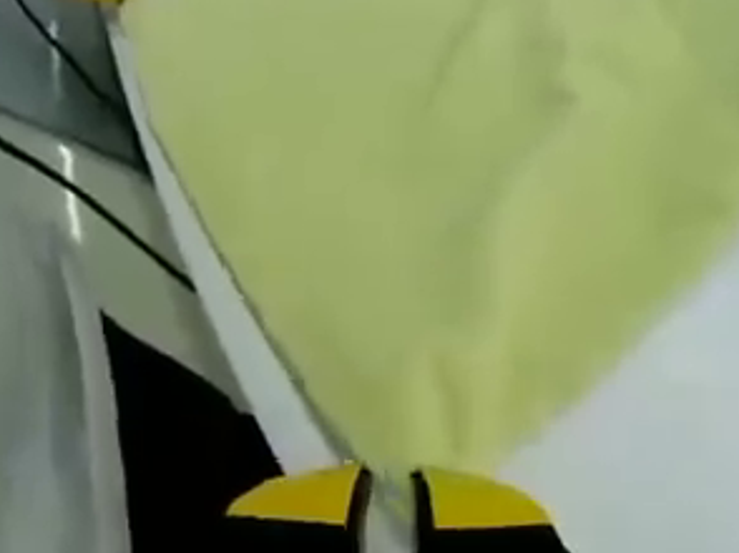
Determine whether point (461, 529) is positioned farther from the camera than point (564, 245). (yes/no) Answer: no
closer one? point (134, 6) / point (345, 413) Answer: point (345, 413)
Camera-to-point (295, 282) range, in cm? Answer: 17.5
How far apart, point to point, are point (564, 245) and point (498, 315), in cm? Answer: 2.8
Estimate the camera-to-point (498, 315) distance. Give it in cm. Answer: 14.7
